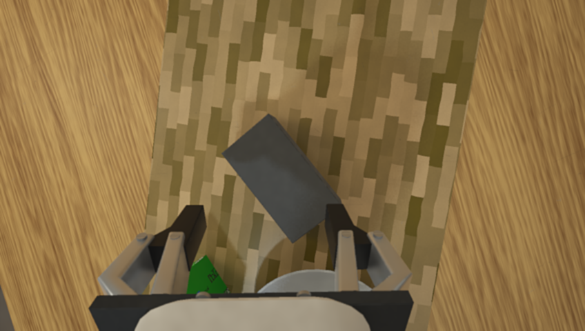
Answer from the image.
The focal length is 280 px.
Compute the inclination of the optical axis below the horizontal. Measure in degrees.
82

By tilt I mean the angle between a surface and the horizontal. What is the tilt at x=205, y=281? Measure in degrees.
90

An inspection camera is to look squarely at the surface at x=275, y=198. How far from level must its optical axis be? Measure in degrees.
90

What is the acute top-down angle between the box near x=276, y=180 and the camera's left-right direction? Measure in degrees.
51

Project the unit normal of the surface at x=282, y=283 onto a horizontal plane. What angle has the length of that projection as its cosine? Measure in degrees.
39

